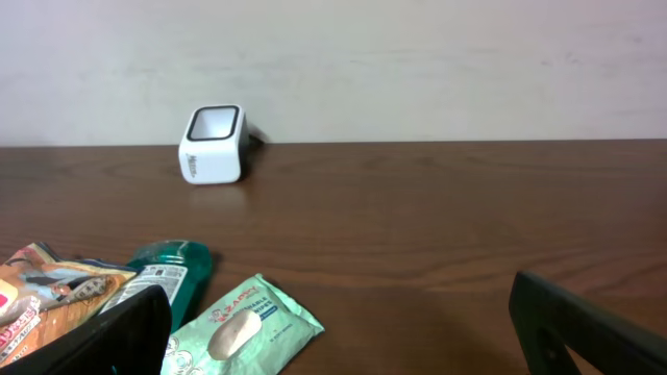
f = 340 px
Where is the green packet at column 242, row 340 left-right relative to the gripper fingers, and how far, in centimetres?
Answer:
left by 6.4 cm
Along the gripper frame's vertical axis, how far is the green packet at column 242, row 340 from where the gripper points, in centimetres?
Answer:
down by 13.0 cm
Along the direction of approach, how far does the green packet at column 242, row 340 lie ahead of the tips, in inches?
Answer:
approximately 4.0 in
